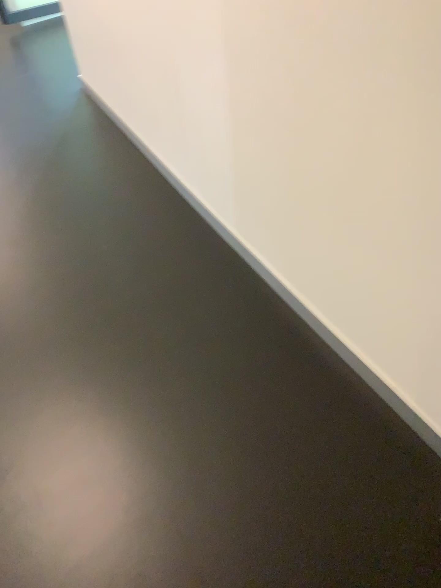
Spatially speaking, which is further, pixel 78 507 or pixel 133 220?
pixel 133 220

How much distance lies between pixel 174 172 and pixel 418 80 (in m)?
1.69

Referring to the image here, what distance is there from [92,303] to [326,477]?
111 cm

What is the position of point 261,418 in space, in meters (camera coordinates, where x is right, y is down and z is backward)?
(0.13, 0.39, -1.51)

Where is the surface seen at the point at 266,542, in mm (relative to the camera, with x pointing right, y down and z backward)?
(116, 641, -1250)

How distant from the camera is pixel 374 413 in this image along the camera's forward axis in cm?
148

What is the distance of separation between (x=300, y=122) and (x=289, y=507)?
104 centimetres

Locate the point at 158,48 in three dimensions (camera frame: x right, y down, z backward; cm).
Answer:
(-26, -100, -200)

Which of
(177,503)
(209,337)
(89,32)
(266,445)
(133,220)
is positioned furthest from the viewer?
(89,32)

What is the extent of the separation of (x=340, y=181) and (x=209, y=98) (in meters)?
0.73

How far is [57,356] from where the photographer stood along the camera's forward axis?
1.77 m

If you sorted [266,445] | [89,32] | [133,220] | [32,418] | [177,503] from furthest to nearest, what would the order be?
[89,32] → [133,220] → [32,418] → [266,445] → [177,503]

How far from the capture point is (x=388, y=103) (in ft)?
3.34

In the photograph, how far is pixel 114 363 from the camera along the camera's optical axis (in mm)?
1723

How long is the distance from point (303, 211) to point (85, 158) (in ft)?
5.80

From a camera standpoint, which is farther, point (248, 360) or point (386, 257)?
point (248, 360)

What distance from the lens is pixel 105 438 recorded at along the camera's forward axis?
1507 millimetres

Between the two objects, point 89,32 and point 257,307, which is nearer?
point 257,307

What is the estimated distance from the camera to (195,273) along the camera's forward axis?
6.62ft

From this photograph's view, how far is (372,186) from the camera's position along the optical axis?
1.16 m

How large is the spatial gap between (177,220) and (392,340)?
1.27 meters

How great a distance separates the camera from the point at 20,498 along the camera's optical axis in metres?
1.39

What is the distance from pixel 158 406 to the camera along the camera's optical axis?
5.17 feet
